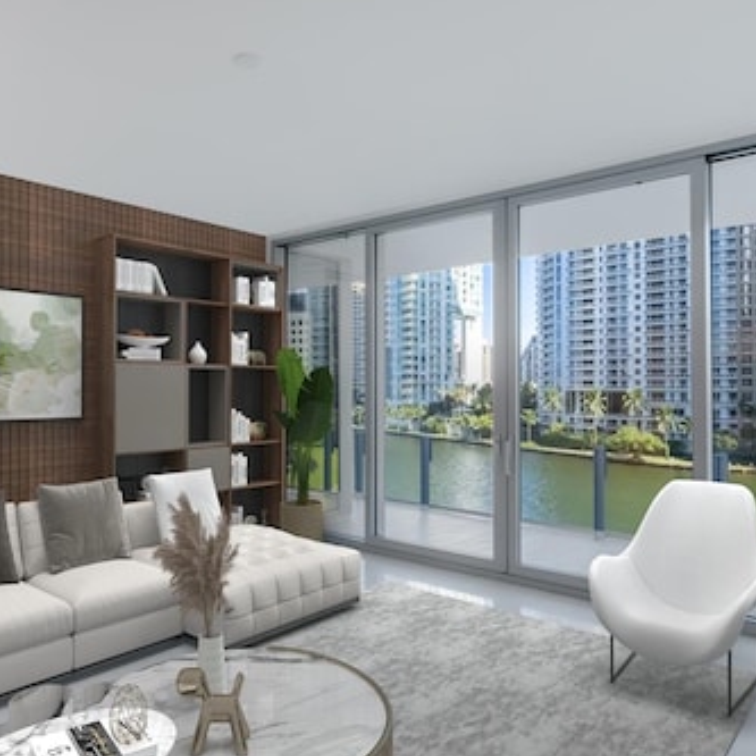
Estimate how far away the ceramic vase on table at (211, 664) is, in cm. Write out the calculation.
Edge pixels: (209, 636), (216, 694)
Actual size ≈ 18.8 cm
Apparent size = √((216 - 209)² + (694 - 636)²) = 58 px
Focal length ≈ 690 px
Distance = focal length × actual size / apparent size = 690 × 18.8 / 58 = 223.7 cm
